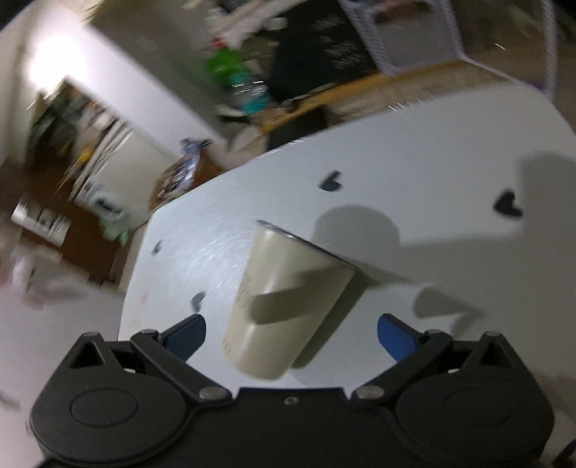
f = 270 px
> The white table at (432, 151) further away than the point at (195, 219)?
nope
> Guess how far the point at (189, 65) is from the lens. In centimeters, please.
122.2 centimeters
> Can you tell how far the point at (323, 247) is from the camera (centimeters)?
21.4 centimeters
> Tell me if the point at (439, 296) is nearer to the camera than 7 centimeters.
nope
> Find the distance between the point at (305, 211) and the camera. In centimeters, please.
24.2 centimeters
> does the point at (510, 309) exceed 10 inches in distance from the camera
nope
